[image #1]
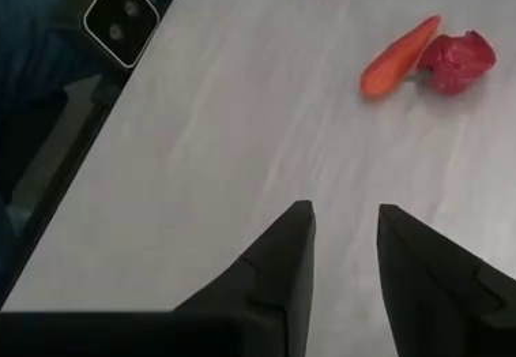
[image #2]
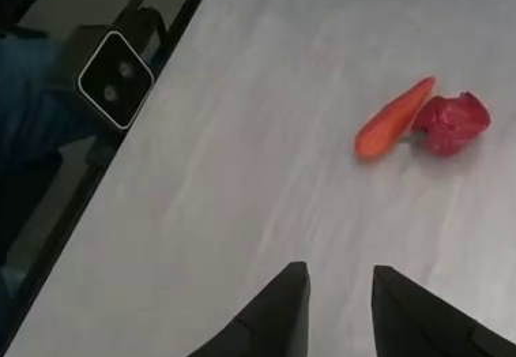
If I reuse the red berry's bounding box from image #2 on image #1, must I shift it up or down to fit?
up
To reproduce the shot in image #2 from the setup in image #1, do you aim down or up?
up
